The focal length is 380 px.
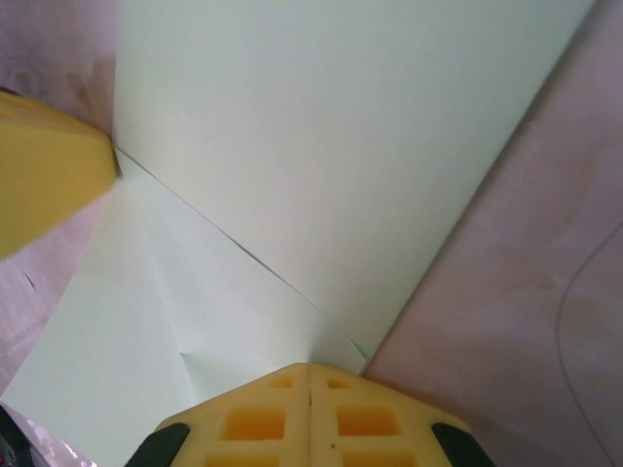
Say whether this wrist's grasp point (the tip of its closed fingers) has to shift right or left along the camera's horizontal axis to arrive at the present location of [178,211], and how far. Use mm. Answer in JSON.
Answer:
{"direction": "left", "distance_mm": 37}

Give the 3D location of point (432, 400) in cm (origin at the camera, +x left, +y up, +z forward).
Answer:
(-2.4, -3.2, 7.5)

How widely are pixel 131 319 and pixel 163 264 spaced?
0.04m

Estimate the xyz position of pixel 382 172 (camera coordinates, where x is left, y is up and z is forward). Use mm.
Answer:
(-12, 11, 67)

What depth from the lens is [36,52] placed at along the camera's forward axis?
122 mm

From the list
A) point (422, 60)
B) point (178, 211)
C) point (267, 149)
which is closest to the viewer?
point (422, 60)

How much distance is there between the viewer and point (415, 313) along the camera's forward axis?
0.07 metres

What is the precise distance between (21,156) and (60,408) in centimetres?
19.4

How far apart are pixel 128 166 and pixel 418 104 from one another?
86 millimetres

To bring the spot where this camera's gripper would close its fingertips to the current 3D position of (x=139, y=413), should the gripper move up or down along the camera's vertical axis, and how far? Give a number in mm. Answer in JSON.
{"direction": "down", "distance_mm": 37}

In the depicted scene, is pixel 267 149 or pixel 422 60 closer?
pixel 422 60

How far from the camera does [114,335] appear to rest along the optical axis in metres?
0.15

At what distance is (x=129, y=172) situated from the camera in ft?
0.36

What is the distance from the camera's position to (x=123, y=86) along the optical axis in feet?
0.33

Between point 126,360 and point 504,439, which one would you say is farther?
point 126,360

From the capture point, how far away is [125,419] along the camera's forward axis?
0.17m

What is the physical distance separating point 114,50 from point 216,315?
0.08 m

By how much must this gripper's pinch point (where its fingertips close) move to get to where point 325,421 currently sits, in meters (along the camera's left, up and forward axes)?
(-0.002, 0.004, -0.029)

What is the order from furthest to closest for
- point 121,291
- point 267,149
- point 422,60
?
point 121,291, point 267,149, point 422,60

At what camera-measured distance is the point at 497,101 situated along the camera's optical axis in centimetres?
5.4

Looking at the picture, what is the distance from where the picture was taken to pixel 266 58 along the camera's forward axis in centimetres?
7.4

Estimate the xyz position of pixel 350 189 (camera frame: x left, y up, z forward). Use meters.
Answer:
(-0.007, 0.009, 0.072)

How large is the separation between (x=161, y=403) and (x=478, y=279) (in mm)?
128

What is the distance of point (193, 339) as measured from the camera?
0.384 feet

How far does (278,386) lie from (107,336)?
4.19 inches

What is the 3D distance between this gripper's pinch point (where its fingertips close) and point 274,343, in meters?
0.01

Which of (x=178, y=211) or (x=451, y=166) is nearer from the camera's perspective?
(x=451, y=166)
